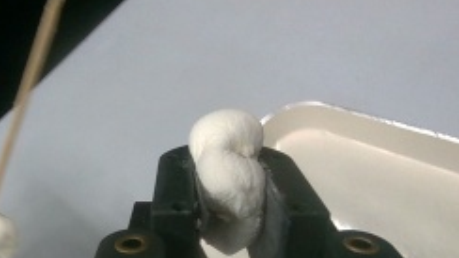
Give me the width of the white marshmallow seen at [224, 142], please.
1.5 cm
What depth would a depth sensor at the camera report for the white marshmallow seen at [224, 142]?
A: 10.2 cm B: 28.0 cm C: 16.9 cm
A
